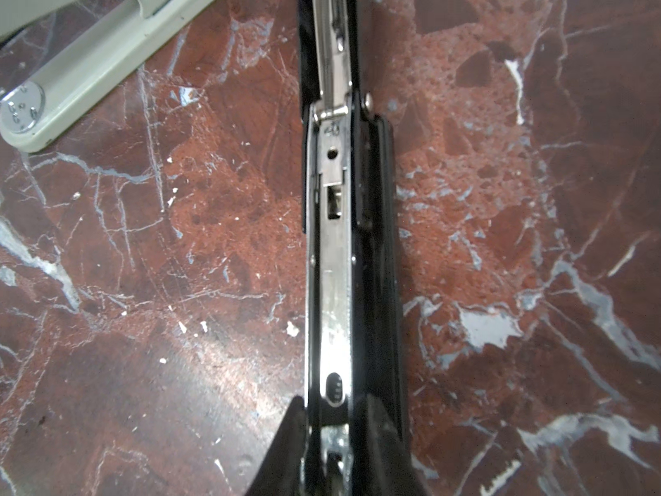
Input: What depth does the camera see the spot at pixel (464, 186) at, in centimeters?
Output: Roughly 11.4 cm
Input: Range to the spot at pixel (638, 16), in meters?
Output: Roughly 0.109 m
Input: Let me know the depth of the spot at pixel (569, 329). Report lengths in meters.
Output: Roughly 0.102 m
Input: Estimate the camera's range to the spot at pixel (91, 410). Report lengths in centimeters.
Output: Roughly 13.6 cm
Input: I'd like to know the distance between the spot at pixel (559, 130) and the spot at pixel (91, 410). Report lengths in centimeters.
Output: Roughly 23.9 cm
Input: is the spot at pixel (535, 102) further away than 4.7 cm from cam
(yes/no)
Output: Yes
